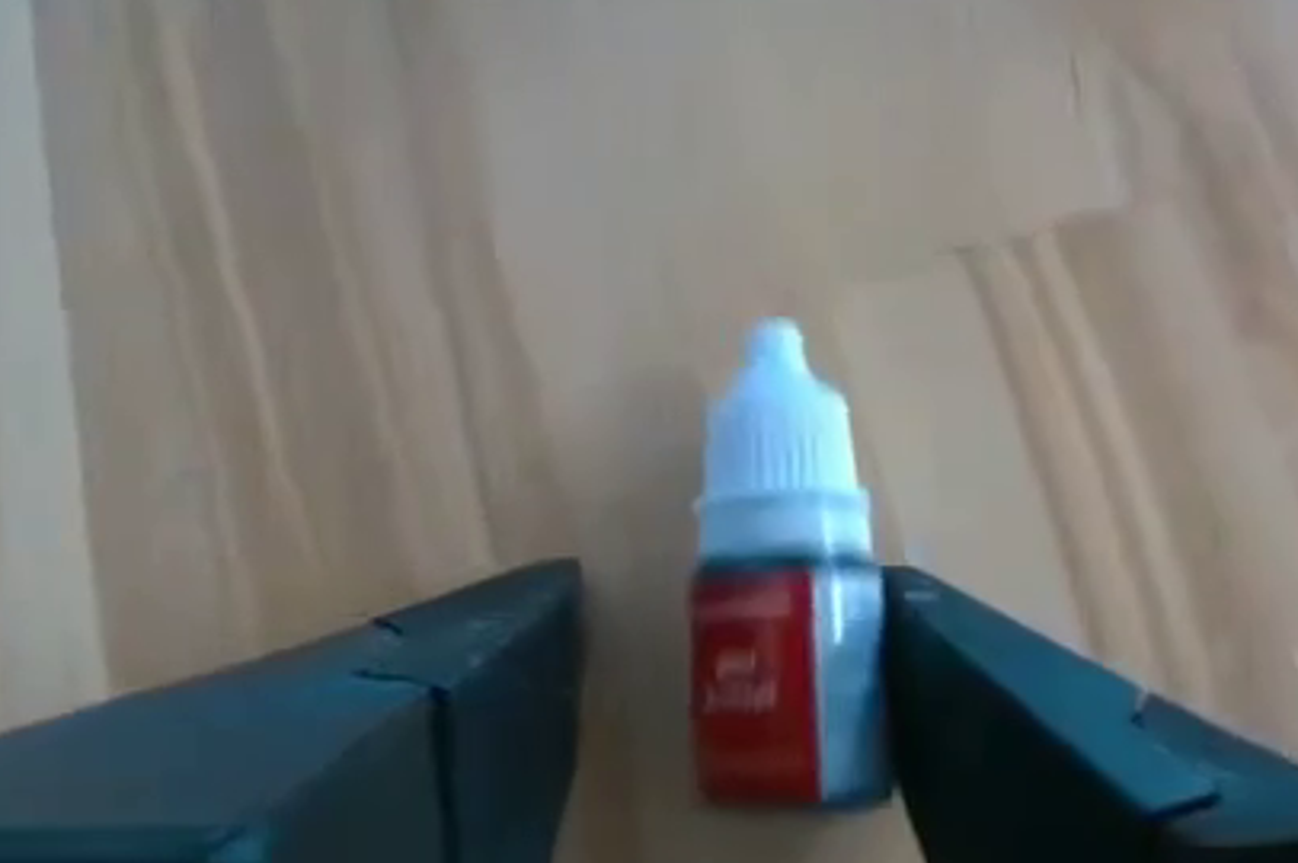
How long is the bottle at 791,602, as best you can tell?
Probably 47 millimeters.
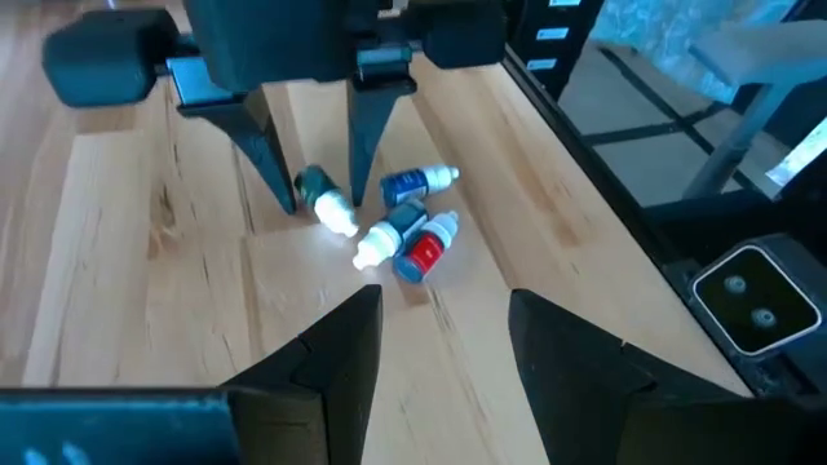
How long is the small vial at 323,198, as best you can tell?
Probably 47 millimeters.
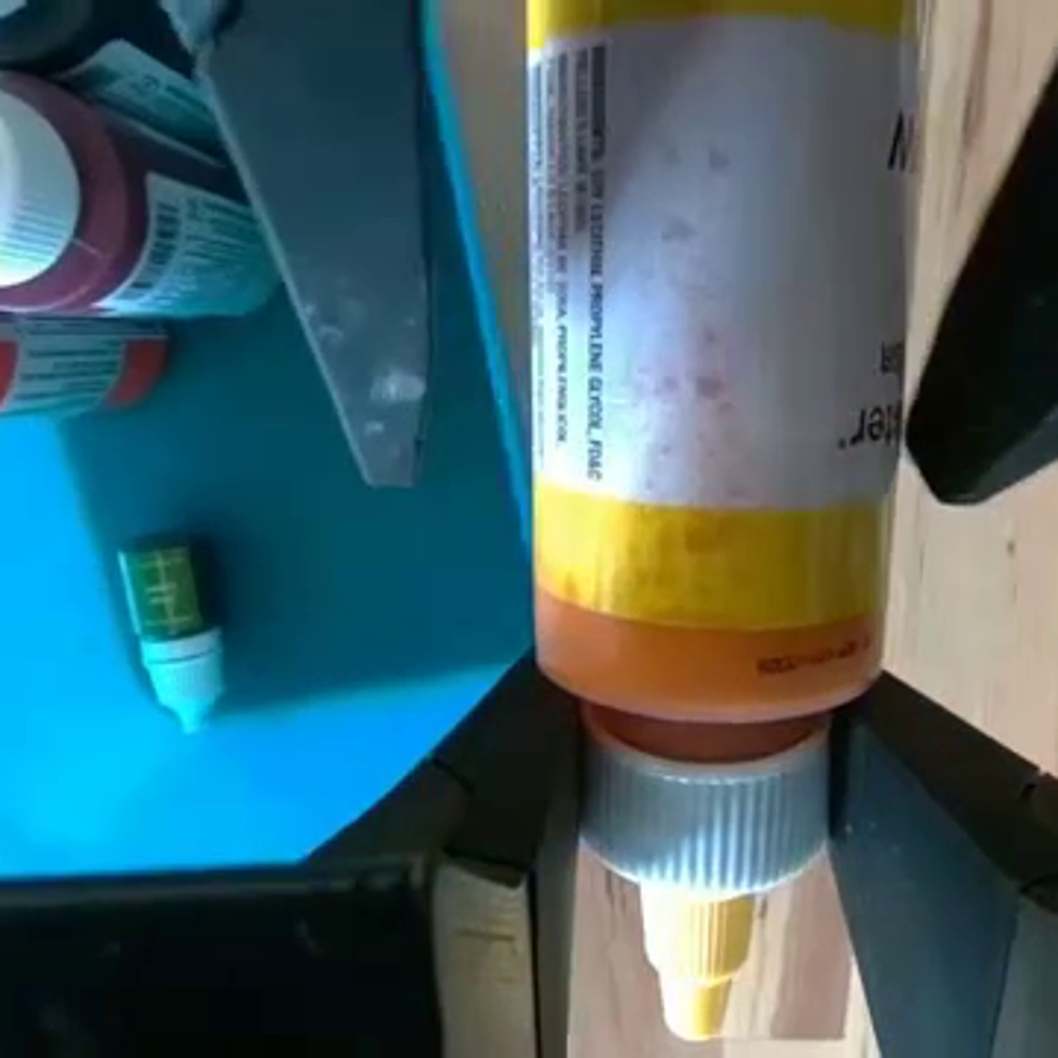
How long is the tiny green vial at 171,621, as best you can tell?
Probably 46 millimeters.
